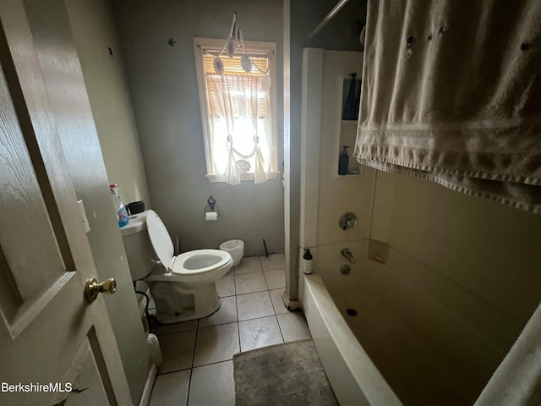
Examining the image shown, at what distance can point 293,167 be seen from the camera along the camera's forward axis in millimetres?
1409

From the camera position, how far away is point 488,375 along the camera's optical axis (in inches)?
38.6

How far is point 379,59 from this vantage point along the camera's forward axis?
2.78ft

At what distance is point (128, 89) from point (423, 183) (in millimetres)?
2463

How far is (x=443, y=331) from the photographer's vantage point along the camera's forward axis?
3.92 feet

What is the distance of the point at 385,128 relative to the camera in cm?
88

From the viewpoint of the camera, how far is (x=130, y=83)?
72.3 inches

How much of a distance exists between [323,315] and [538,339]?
3.05 feet

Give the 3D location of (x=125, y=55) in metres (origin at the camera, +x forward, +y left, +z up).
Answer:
(1.78, 1.26, 1.28)

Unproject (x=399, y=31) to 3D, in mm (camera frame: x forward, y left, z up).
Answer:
(769, -483, 641)

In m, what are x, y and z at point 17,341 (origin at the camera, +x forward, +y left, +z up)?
(0.34, 0.42, -0.23)

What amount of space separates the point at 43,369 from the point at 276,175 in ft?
6.79

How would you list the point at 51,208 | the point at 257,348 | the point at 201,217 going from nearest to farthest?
the point at 51,208 → the point at 257,348 → the point at 201,217

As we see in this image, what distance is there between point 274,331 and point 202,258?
2.73 ft

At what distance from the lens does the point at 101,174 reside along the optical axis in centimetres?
85

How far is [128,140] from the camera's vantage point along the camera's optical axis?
5.55 feet

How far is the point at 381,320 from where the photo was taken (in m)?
1.43

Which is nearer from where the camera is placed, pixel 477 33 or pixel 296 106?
pixel 477 33

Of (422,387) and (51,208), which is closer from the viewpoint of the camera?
(51,208)

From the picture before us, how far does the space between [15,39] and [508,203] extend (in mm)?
1168

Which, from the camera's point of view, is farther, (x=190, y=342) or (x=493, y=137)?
(x=190, y=342)

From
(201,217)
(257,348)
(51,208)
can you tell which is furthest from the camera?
(201,217)

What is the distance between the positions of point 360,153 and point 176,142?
68.8 inches
